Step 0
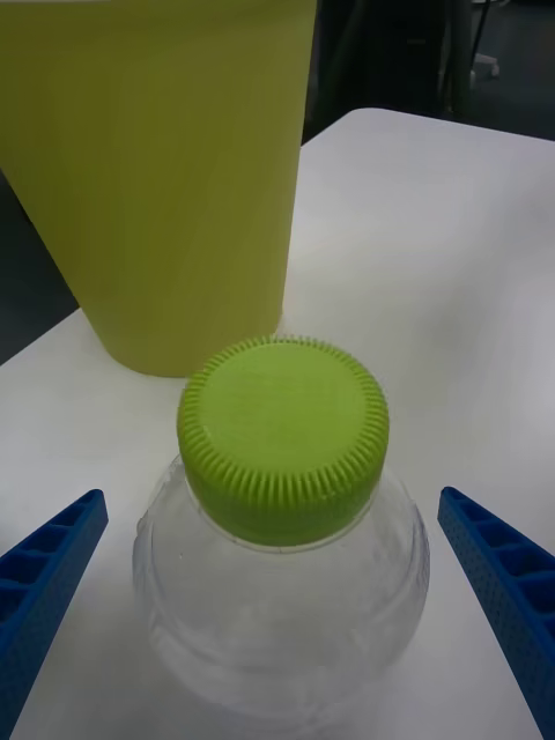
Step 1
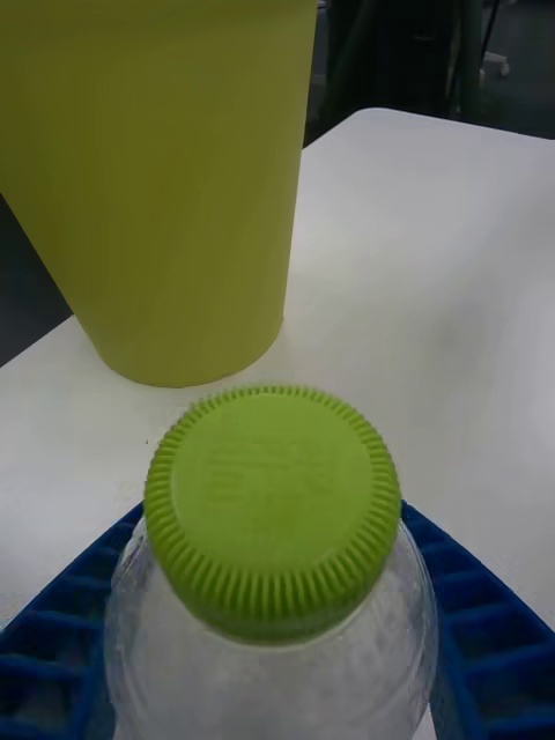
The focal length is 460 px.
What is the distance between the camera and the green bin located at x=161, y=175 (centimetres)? About 20.3 cm
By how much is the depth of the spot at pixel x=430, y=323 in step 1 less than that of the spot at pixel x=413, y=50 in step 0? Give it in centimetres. 79.2 cm
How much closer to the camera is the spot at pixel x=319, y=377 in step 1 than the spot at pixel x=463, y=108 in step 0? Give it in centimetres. 75.5 cm
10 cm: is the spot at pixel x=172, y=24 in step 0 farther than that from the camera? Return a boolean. True
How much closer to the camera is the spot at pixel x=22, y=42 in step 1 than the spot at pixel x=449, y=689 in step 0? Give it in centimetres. 5.4 cm
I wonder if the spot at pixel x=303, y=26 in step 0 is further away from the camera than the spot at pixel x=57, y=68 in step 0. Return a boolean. True
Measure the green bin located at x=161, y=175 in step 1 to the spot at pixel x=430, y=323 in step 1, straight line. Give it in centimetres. About 25.0 cm
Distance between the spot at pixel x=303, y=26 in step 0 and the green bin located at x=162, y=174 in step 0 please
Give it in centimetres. About 9.5 cm
